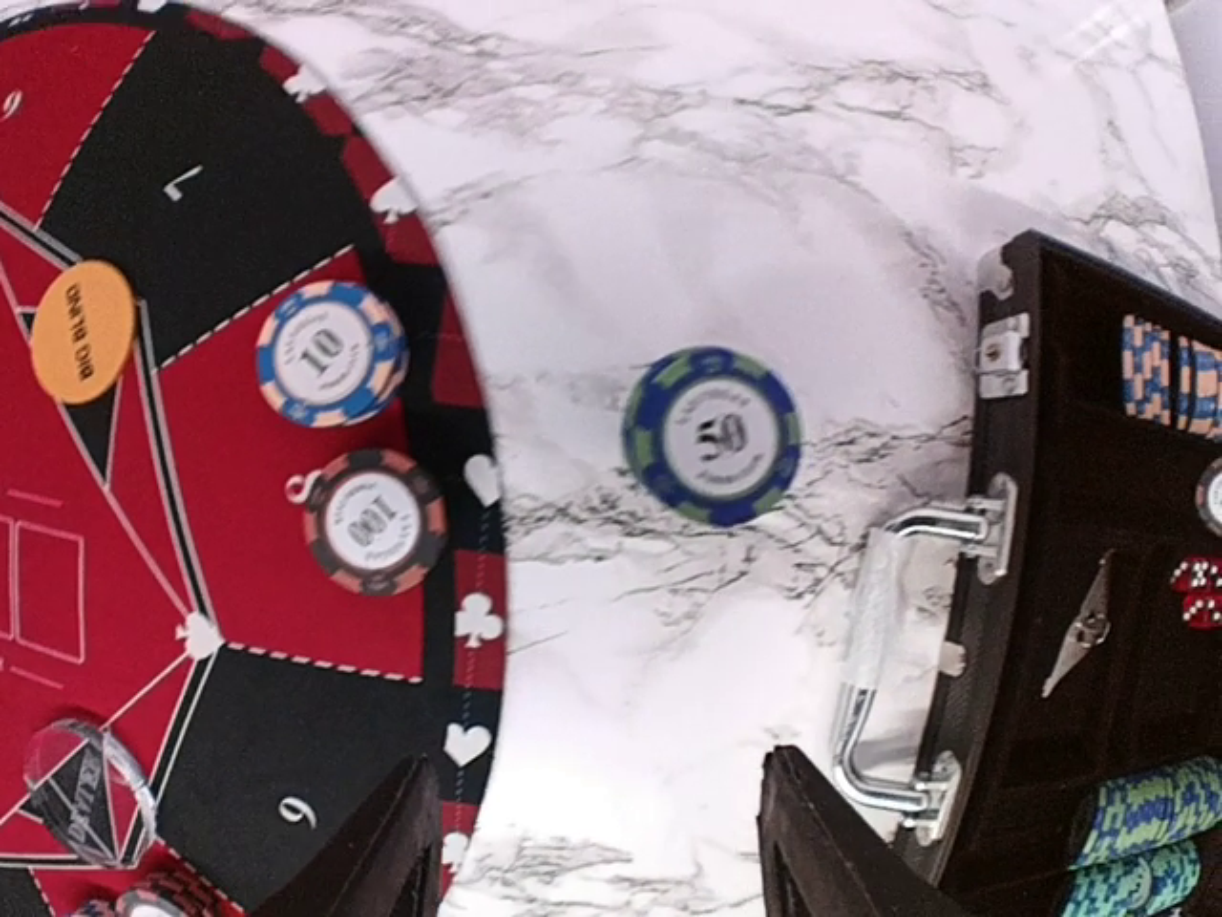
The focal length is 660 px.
**Which half of the picture (left or right) would you mask so that the orange disc stays visible?**
right

**Want the orange disc closer to the image centre? Push it from which side, left or right?**
left

